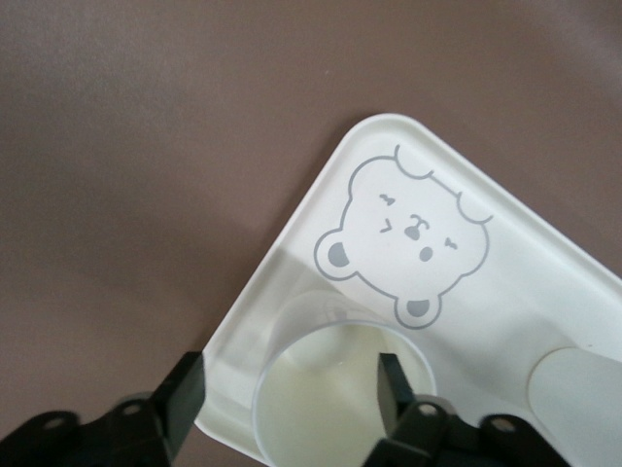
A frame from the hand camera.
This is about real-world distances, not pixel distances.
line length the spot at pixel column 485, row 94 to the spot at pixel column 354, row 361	18.3 cm
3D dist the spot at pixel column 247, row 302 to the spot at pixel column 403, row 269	9.8 cm
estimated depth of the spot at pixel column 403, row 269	23.6 cm
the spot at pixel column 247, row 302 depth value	22.2 cm
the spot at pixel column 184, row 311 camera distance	22.5 cm
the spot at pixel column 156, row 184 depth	21.4 cm
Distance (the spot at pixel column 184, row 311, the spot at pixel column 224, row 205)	6.8 cm
